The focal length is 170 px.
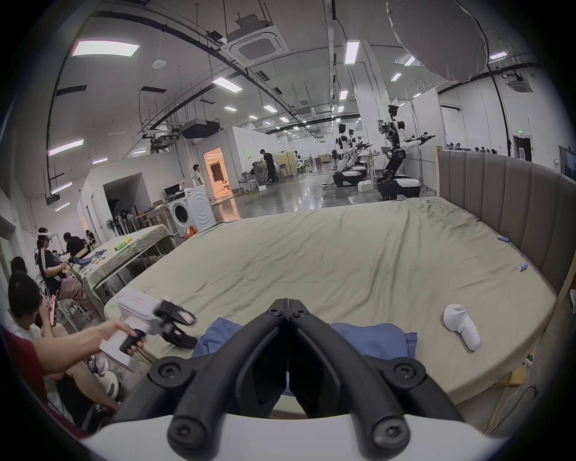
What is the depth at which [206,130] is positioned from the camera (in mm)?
6053

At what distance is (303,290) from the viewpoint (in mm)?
483

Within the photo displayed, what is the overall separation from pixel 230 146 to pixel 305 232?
7.506m

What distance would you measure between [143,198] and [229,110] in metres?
5.794

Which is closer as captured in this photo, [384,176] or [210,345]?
[210,345]

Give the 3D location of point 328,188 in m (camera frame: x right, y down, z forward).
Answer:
(1.016, -1.070, 4.162)

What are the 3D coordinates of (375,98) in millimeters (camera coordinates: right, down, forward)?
(3050, -4583, 4235)

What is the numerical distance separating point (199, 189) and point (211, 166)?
549.6cm

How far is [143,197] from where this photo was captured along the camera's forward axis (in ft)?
17.794

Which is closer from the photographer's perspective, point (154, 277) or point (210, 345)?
point (210, 345)

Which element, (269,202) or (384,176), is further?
(269,202)

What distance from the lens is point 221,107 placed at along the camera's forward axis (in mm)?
6601

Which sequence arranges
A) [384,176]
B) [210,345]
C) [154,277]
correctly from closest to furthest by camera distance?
[210,345] → [154,277] → [384,176]

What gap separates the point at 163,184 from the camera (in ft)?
19.986

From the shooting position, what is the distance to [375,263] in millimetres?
513

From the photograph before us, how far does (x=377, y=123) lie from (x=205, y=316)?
6.704 metres

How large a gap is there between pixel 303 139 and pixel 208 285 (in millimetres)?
7879

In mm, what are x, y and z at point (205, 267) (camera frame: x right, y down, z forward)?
(-390, 172, 736)

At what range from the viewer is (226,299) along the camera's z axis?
1.643 feet

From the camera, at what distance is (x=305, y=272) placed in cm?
55.9

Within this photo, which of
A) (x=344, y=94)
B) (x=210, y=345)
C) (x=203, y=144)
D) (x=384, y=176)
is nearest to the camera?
(x=210, y=345)

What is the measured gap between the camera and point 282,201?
3.872 meters

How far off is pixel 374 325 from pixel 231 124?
9234 mm
